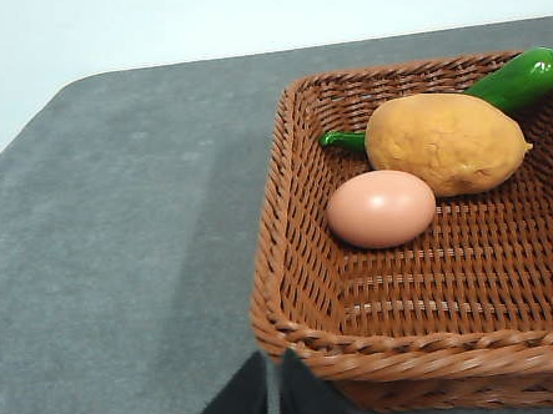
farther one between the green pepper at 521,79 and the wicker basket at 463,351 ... green pepper
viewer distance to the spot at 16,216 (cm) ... 44
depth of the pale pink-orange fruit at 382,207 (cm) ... 30
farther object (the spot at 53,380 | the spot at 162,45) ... spot at 162,45
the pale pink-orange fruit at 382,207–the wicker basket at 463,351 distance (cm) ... 12
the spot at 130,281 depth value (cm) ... 35
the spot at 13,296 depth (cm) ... 35
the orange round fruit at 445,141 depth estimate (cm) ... 32
